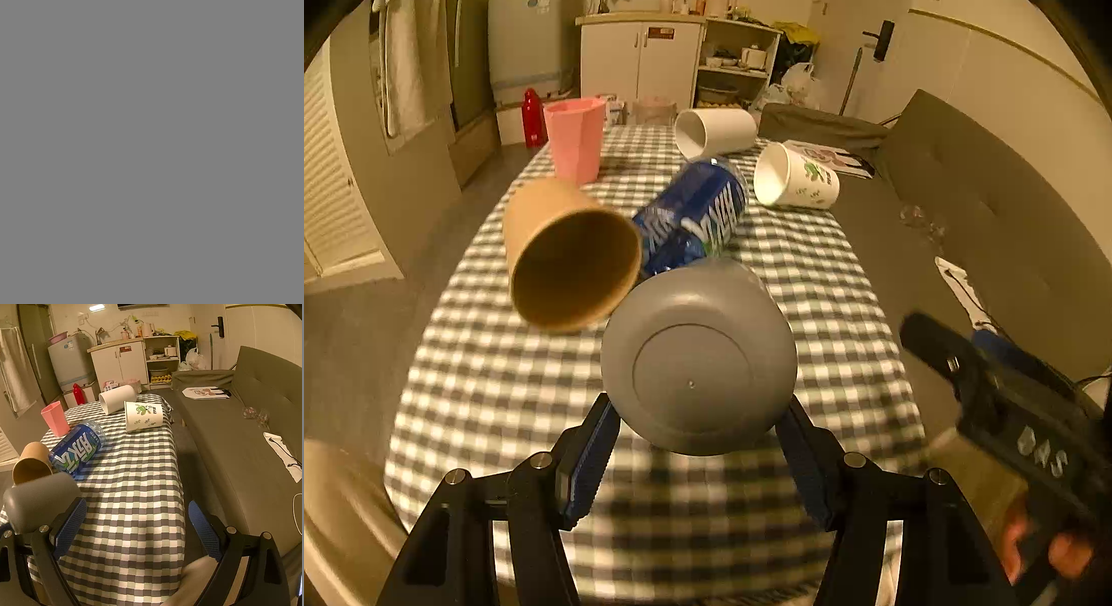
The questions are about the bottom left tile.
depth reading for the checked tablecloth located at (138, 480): 0.23 meters
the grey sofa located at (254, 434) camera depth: 0.59 meters
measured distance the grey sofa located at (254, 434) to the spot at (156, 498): 0.68 meters
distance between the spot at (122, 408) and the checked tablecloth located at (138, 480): 0.27 meters
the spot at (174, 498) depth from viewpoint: 0.20 meters
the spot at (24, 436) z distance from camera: 0.96 meters
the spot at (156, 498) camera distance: 0.20 meters
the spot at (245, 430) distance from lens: 0.62 meters
